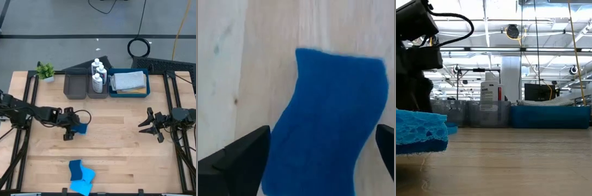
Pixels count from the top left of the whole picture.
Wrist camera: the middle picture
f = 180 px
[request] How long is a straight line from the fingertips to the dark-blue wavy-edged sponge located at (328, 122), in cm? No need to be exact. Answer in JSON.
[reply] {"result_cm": 2}
